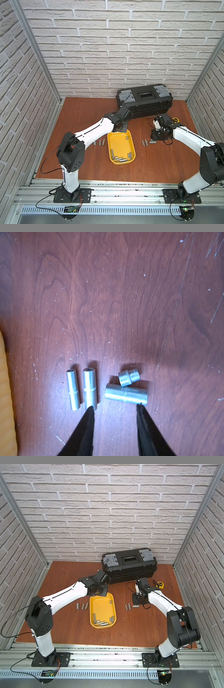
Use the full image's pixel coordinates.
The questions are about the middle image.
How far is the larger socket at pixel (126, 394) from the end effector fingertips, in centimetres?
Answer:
4.4 cm
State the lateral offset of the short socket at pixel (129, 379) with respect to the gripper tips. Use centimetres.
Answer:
1.1 cm to the right
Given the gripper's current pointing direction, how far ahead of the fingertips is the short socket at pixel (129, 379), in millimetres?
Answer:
42 mm
